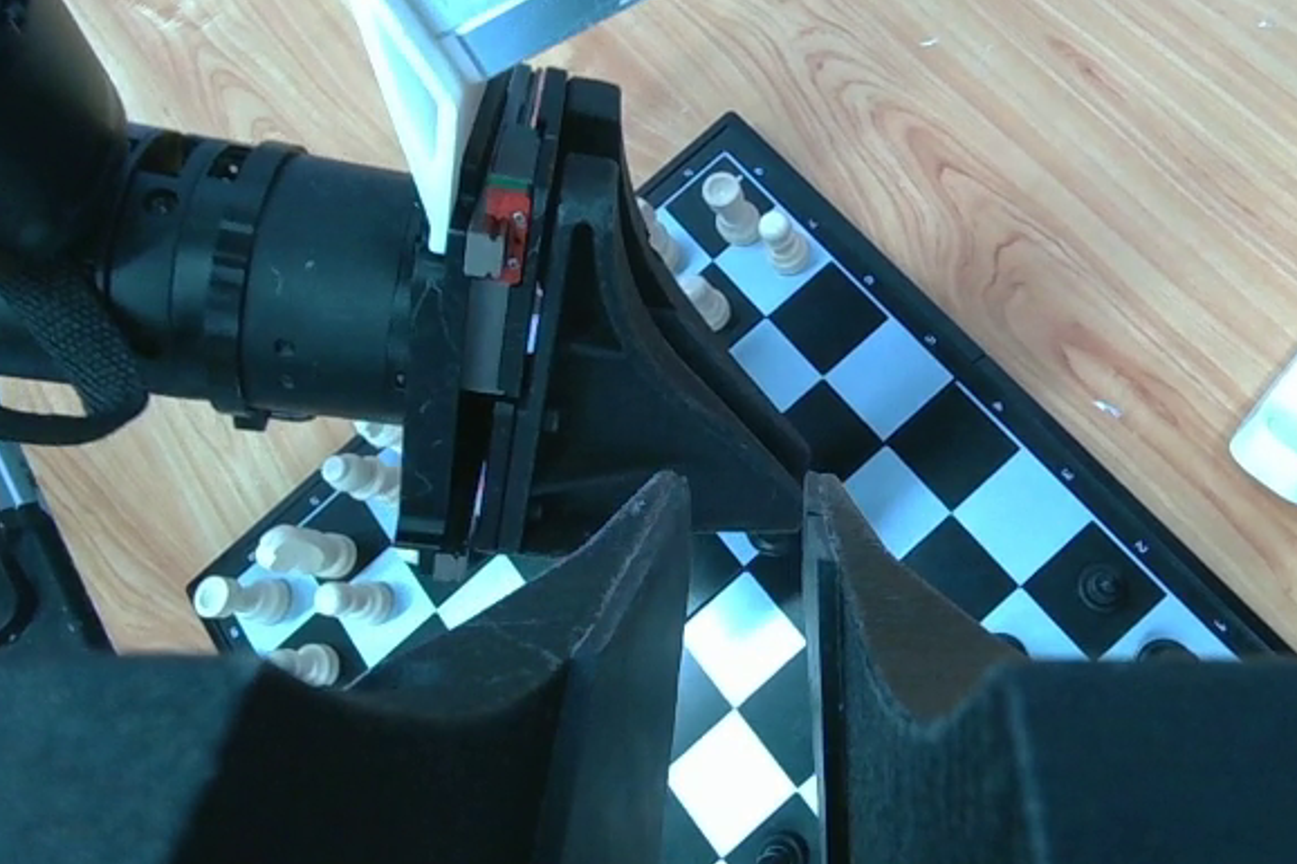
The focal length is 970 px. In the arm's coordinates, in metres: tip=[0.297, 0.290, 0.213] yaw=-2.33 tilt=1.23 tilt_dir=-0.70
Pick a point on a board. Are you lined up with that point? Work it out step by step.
Board: at (1006, 517)
Spot straight below the gripper: (867, 624)
Error right in the picture ≈ 0.048 m
Error up in the picture ≈ 0.031 m
Picture right, in the arm's axes = (cos(yaw), sin(yaw)) = (cos(-2.33), sin(-2.33)) = (-0.688, -0.725)
Picture up, in the arm's axes = (-sin(yaw), cos(yaw)) = (0.725, -0.688)
Move = error right · picture right + error up · picture up = 0.048 · (-0.688, -0.725) + 0.031 · (0.725, -0.688) = (-0.011, -0.056) m
Goal = tip + move = (0.297, 0.290) + (-0.011, -0.056) = (0.286, 0.234) m
Length of the move = √((-0.011)² + (-0.056)²) = 0.057 m
Lined up (within 0.02 m)? 0.057 ≥ 0.02, so no
